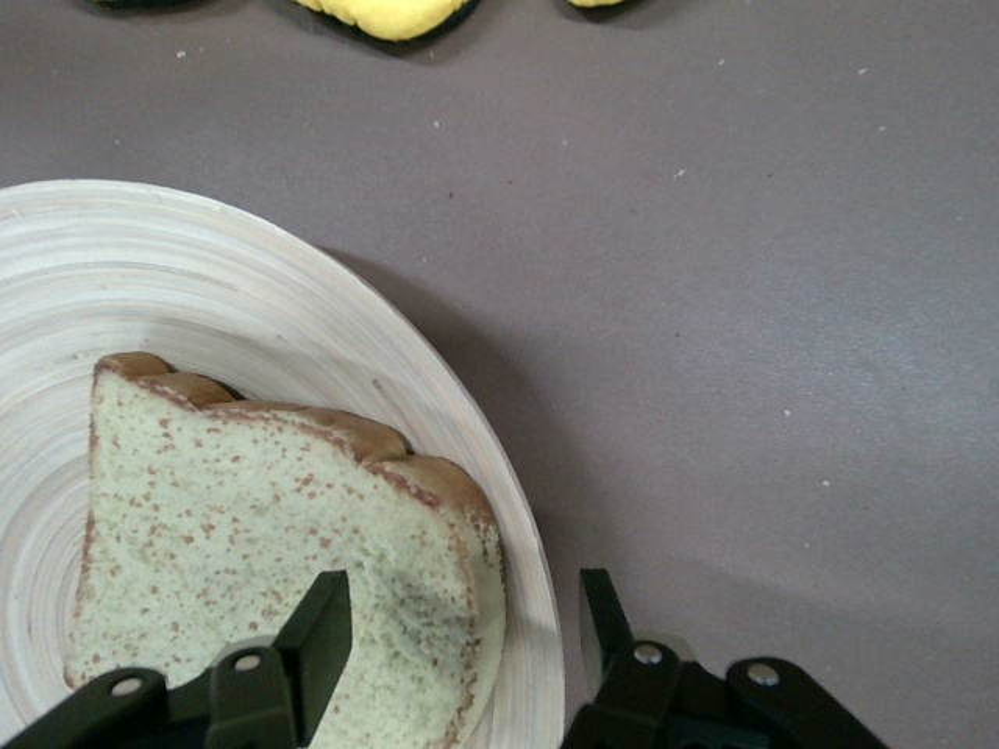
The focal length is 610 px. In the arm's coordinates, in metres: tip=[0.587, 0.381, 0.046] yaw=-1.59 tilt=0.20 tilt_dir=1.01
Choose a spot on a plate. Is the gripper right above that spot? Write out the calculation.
Plate: at (113, 266)
Where the gripper would land: (463, 596)
Gap right in the image ~ -0.102 m
Gap up in the image ~ 0.092 m
Image right, in the arm's axes = (cos(yaw), sin(yaw)) = (cos(-1.59), sin(-1.59)) = (-0.019, -1.000)
Image up, in the arm's axes = (-sin(yaw), cos(yaw)) = (1.000, -0.019)
Move = gap right * image right + gap up * image up = -0.102 * (-0.019, -1.000) + 0.092 * (1.000, -0.019) = (0.094, 0.100) m
Goal = tip + move = (0.587, 0.381) + (0.094, 0.100) = (0.681, 0.481) m
Distance to move = sqrt(0.094**2 + 0.100**2) = 0.137 m
Lined up (within 0.02 m)? 0.137 >= 0.02, so no
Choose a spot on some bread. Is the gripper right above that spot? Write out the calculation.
Bread: at (227, 498)
Where the gripper would land: (463, 596)
Gap right in the image ~ -0.069 m
Gap up in the image ~ 0.026 m
Image right, in the arm's axes = (cos(yaw), sin(yaw)) = (cos(-1.59), sin(-1.59)) = (-0.019, -1.000)
Image up, in the arm's axes = (-sin(yaw), cos(yaw)) = (1.000, -0.019)
Move = gap right * image right + gap up * image up = -0.069 * (-0.019, -1.000) + 0.026 * (1.000, -0.019) = (0.027, 0.069) m
Goal = tip + move = (0.587, 0.381) + (0.027, 0.069) = (0.614, 0.450) m
Distance to move = sqrt(0.027**2 + 0.069**2) = 0.074 m
Lined up (within 0.02 m)? 0.074 >= 0.02, so no
